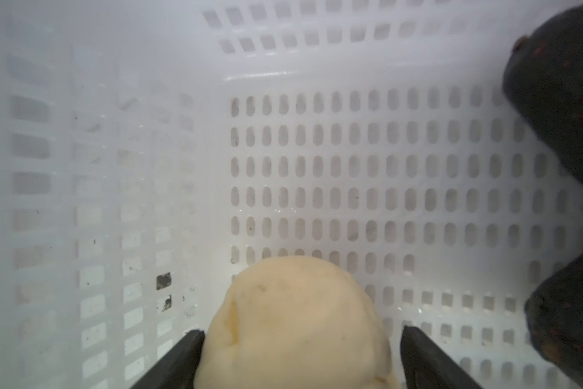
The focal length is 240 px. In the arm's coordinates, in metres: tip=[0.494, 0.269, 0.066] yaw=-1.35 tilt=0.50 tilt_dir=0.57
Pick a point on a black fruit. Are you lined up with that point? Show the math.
Black fruit: at (574, 72)
Spot straight below the gripper: (298, 340)
Error right in the image ≈ 0.092 m
Error up in the image ≈ 0.091 m
Image right, in the arm's axes = (cos(yaw), sin(yaw)) = (cos(-1.35), sin(-1.35)) = (0.219, -0.976)
Image up, in the arm's axes = (-sin(yaw), cos(yaw)) = (0.976, 0.219)
Move = error right * image right + error up * image up = 0.092 * (0.219, -0.976) + 0.091 * (0.976, 0.219) = (0.109, -0.070) m
Goal = tip + move = (0.494, 0.269) + (0.109, -0.070) = (0.603, 0.199) m
Length of the move = sqrt(0.109^2 + (-0.070)^2) = 0.130 m
Lined up (within 0.02 m)? 0.130 >= 0.02, so no
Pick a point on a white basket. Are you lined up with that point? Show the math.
White basket: at (188, 138)
Spot straight below the gripper: (298, 340)
Error right in the image ≈ -0.060 m
Error up in the image ≈ 0.083 m
Image right, in the arm's axes = (cos(yaw), sin(yaw)) = (cos(-1.35), sin(-1.35)) = (0.219, -0.976)
Image up, in the arm's axes = (-sin(yaw), cos(yaw)) = (0.976, 0.219)
Move = error right * image right + error up * image up = -0.060 * (0.219, -0.976) + 0.083 * (0.976, 0.219) = (0.068, 0.077) m
Goal = tip + move = (0.494, 0.269) + (0.068, 0.077) = (0.562, 0.346) m
Length of the move = sqrt(0.068^2 + 0.077^2) = 0.103 m
Lined up (within 0.02 m)? 0.103 >= 0.02, so no
